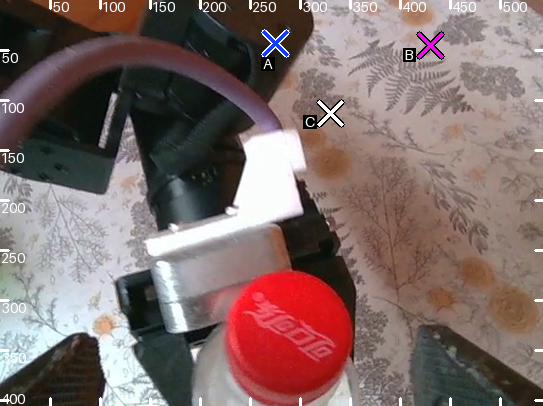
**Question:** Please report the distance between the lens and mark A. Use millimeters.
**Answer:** approx. 187 millimetres

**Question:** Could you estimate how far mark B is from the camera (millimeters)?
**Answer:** approx. 575 millimetres

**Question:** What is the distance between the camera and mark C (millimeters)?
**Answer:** approx. 542 millimetres

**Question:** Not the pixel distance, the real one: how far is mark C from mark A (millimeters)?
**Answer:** approx. 363 millimetres

